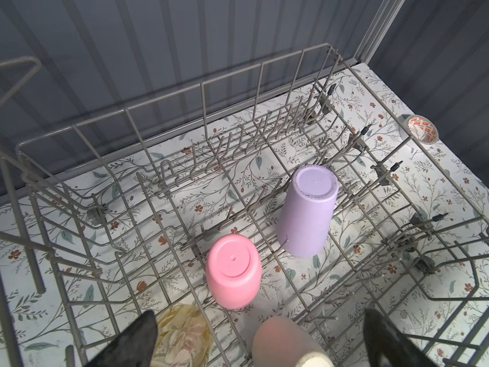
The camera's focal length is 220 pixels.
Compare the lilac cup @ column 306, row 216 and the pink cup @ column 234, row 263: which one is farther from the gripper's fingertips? lilac cup
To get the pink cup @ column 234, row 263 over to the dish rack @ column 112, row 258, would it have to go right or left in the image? left
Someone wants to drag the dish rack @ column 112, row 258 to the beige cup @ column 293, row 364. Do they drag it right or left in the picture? right
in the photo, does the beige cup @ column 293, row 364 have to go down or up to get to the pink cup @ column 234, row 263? up
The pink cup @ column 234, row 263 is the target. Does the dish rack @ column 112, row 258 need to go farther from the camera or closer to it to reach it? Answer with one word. closer
